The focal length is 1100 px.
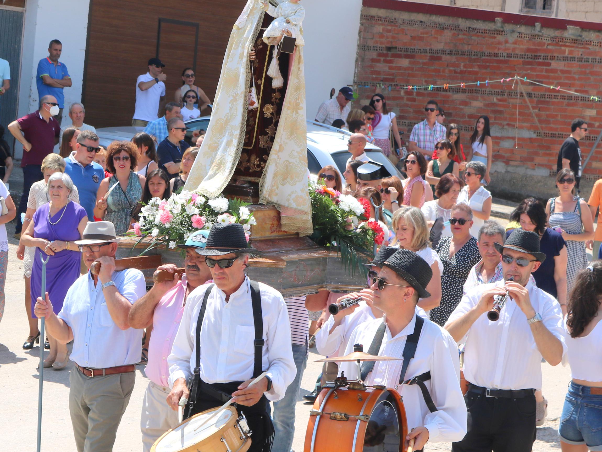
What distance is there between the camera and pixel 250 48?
7.11 metres

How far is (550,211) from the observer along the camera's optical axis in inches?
415

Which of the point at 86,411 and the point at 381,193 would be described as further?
the point at 381,193

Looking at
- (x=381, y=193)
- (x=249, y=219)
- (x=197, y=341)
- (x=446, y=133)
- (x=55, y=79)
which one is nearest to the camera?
(x=197, y=341)

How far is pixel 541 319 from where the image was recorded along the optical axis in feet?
18.8

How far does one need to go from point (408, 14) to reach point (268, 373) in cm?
1633

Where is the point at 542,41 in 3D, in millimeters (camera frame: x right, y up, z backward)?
(4425, 3374, -19962)

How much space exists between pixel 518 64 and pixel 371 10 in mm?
2941

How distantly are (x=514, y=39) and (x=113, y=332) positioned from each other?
15.5 meters

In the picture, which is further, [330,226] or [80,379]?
[330,226]

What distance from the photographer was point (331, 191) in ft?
25.2

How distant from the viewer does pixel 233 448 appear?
4905 mm

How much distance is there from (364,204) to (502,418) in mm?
2526

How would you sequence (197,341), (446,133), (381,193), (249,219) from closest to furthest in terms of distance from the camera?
(197,341) → (249,219) → (381,193) → (446,133)

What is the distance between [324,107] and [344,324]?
1270cm

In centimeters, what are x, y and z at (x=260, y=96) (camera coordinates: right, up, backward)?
(-27, 86, -727)

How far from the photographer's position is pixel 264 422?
541 cm

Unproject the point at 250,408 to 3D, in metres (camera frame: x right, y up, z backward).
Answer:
(-0.24, -0.89, -5.37)

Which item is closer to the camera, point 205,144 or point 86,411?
point 86,411

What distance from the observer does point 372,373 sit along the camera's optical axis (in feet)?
16.6

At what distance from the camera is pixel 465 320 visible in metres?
5.74

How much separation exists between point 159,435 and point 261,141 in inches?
86.0

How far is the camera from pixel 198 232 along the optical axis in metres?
6.04
